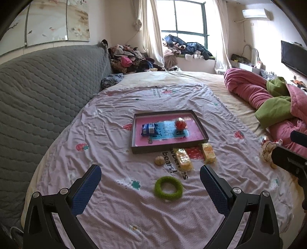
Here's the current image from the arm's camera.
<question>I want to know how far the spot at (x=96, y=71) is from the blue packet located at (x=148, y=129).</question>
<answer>109.2 cm.</answer>
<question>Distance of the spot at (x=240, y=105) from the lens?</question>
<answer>69.1 cm.</answer>
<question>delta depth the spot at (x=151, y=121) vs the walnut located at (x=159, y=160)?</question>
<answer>19.4 cm.</answer>
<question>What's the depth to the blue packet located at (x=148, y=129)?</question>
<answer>50.3 cm.</answer>
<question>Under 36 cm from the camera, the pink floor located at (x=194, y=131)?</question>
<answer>No.</answer>
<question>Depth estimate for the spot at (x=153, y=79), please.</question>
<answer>126.1 cm.</answer>
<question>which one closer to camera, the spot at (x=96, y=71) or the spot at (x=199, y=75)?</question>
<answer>The spot at (x=96, y=71).</answer>
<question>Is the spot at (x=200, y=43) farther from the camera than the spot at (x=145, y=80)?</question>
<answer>Yes.</answer>
